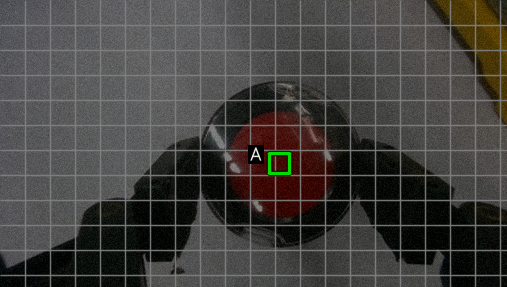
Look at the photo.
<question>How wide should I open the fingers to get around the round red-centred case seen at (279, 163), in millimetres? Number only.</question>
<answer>53</answer>
